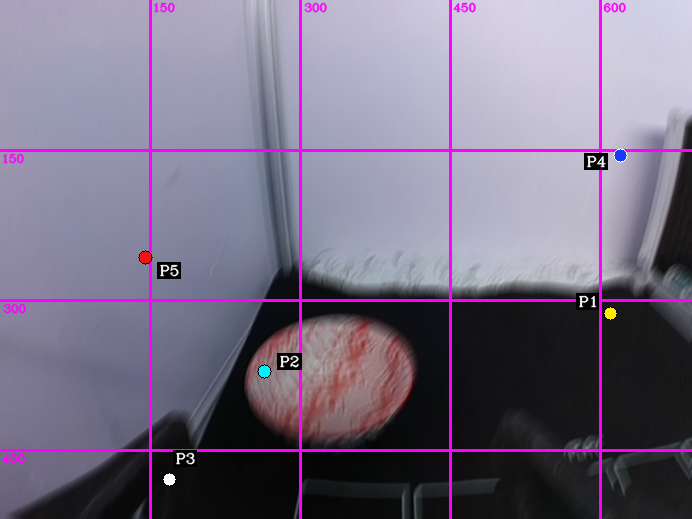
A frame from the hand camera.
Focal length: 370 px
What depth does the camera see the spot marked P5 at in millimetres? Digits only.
262
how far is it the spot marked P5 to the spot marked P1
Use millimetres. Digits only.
482
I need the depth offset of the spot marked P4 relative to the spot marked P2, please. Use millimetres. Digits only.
124
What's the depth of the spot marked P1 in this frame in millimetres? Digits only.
351
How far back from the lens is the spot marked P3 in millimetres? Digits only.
78
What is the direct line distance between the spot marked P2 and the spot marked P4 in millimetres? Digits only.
499
